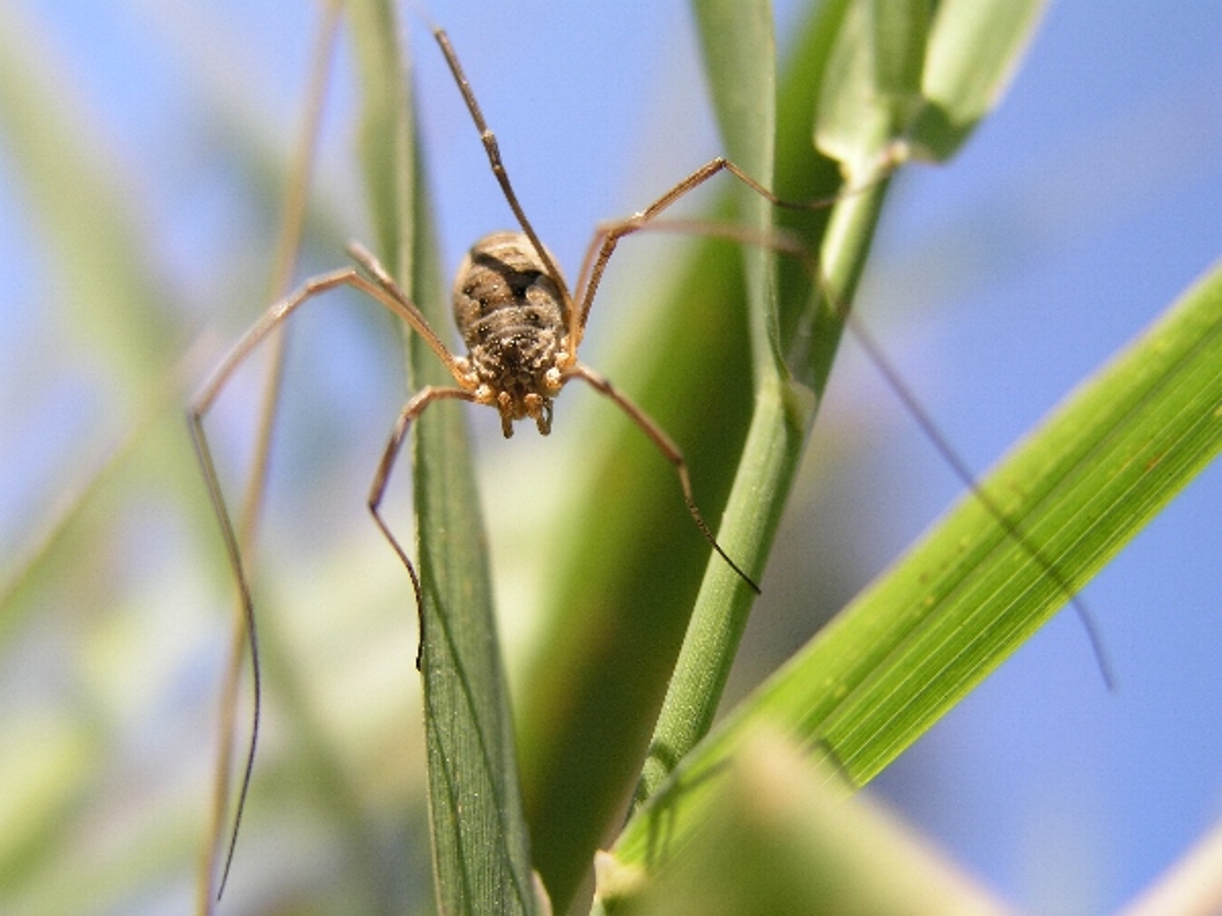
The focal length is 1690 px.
the spider at 494,366 camera range (mm)	50
